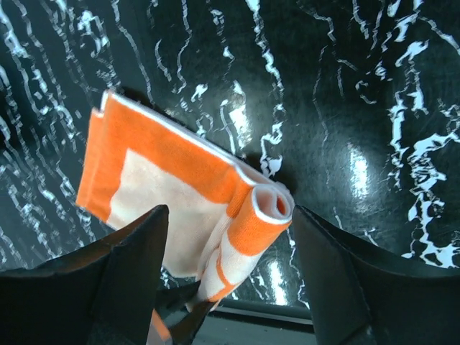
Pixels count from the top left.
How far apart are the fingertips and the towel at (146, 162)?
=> 0.207 m
